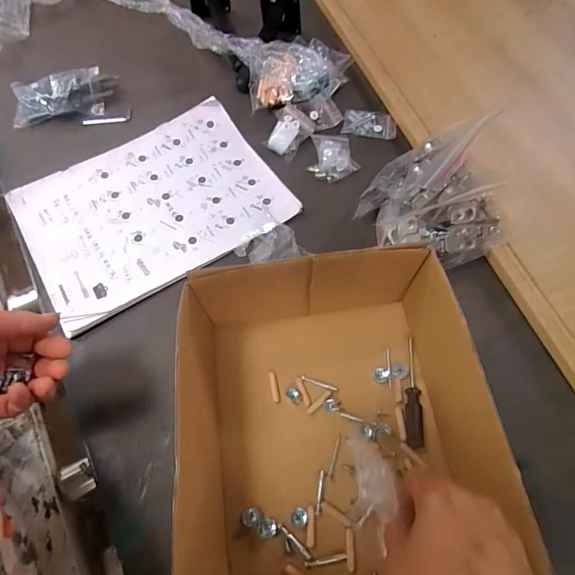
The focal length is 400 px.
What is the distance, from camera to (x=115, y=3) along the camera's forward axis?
671 millimetres

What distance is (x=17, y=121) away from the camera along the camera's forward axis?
0.54 metres

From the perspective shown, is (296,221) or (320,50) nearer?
(296,221)

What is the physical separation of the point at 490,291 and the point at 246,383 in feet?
0.89

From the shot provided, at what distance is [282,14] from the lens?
24.10 inches

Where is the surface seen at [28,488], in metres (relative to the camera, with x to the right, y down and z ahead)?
(-0.230, 0.178, 0.359)

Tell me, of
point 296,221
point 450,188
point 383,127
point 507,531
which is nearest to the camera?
point 507,531

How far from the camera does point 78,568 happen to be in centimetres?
33.4

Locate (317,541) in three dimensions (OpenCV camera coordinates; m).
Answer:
(0.024, 0.207, 0.329)

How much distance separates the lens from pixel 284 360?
0.39m

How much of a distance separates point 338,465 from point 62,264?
1.169 ft

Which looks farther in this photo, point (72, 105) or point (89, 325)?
point (72, 105)

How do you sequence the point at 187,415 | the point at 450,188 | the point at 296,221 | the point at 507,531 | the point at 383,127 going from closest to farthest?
the point at 507,531
the point at 187,415
the point at 450,188
the point at 296,221
the point at 383,127

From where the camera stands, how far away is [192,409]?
1.151 ft

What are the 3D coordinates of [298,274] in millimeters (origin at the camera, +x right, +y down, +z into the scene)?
(9, -10, 331)

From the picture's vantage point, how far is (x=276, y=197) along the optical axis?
48.0 centimetres

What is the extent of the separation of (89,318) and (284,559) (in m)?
0.29

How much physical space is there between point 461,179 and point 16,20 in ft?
2.30

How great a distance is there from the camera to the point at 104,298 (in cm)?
42.8

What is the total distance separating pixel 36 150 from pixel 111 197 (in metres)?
0.14

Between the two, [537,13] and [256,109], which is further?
[537,13]

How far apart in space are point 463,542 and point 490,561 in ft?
0.04

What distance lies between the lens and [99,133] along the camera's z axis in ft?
1.81
